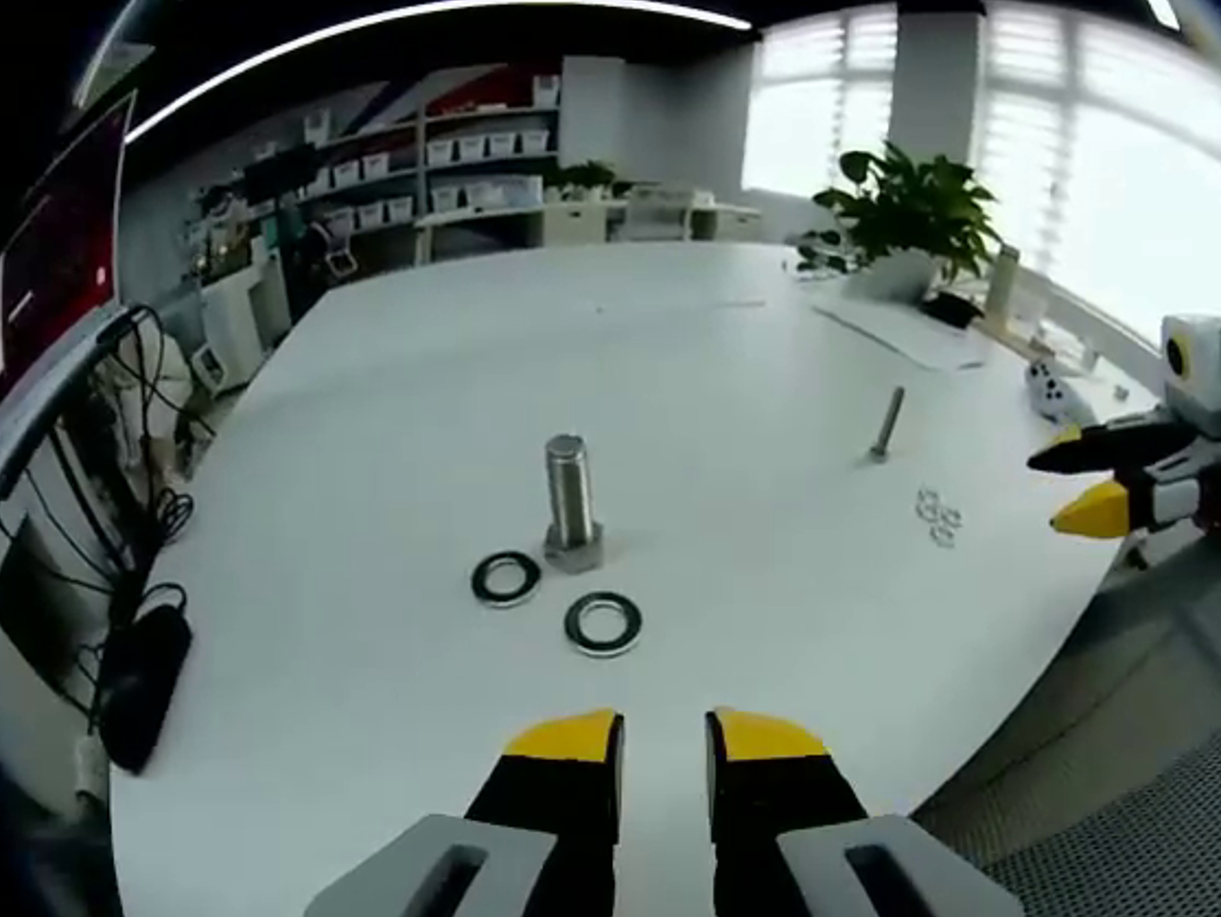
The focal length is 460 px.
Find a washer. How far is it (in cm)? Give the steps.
Pixel: (598, 600)
Edges: (569, 607), (636, 641)
Apparent size = sqrt((636 - 569)^2 + (641 - 607)^2) = 75 px
Real size ≈ 3.7 cm
Distance = focal length * real size / apparent size = 460 * 3.7 / 75 = 22.7 cm
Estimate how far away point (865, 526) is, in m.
0.276
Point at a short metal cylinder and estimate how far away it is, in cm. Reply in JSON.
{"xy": [570, 480], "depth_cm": 20.7}
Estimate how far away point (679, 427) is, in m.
0.351
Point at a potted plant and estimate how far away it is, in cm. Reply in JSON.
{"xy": [915, 222], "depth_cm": 70.7}
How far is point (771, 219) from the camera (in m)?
3.208
